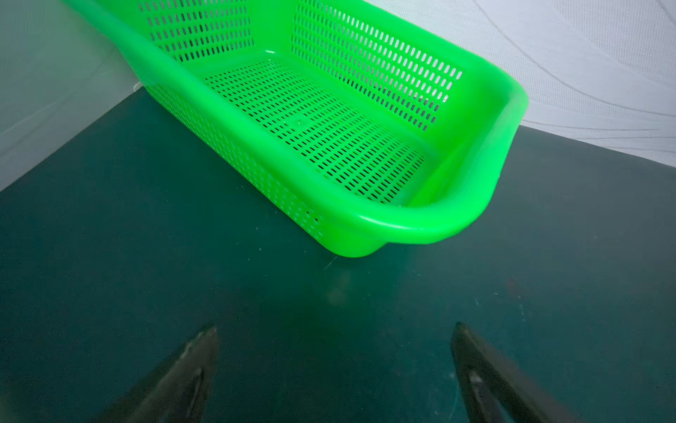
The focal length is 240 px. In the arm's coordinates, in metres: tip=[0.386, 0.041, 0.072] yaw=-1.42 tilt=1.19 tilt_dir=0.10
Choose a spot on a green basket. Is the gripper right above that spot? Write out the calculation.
Green basket: pixel (362, 119)
Where the gripper would land: (320, 371)
Error right in the picture ≈ 0.049 m
Error up in the picture ≈ 0.265 m
Picture right, in the arm's axes = (cos(yaw), sin(yaw)) = (cos(-1.42), sin(-1.42)) = (0.150, -0.989)
Picture up, in the arm's axes = (-sin(yaw), cos(yaw)) = (0.989, 0.150)
Move = error right * picture right + error up * picture up = 0.049 * (0.150, -0.989) + 0.265 * (0.989, 0.150) = (0.269, -0.009) m
Goal = tip + move = (0.386, 0.041) + (0.269, -0.009) = (0.655, 0.032) m
Length of the move = sqrt(0.269^2 + (-0.009)^2) = 0.269 m
Lined up (within 0.02 m)? 0.269 >= 0.02, so no
